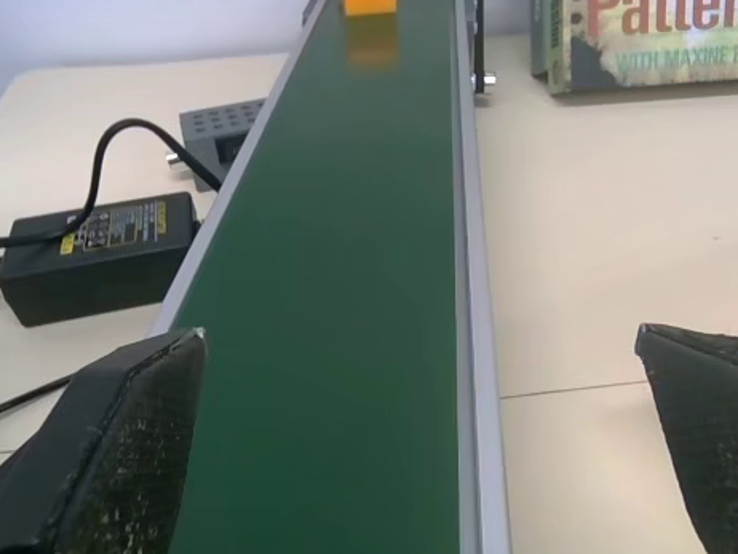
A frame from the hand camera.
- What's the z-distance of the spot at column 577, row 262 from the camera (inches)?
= 11.7
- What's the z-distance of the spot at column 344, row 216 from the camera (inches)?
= 8.3
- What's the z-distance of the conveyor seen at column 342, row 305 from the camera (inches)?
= 6.9
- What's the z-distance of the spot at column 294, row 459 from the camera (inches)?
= 5.4
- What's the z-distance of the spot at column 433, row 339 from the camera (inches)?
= 6.4
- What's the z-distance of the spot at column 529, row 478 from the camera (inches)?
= 8.2
